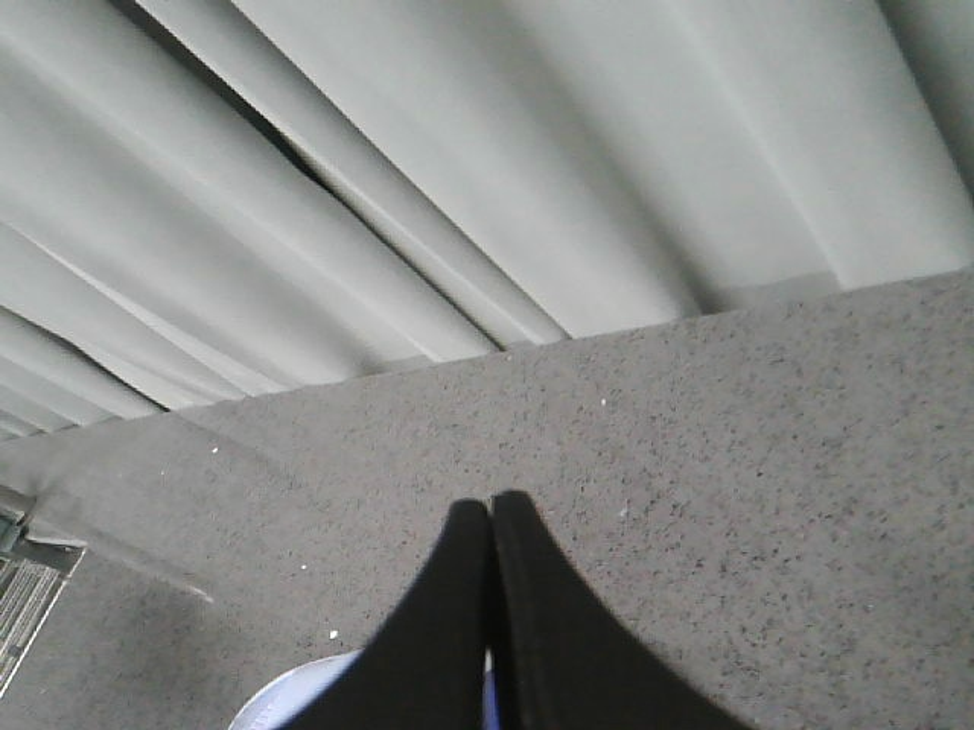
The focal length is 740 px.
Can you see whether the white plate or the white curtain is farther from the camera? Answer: the white curtain
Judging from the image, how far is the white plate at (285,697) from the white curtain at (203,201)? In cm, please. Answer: 36.1 centimetres or so.
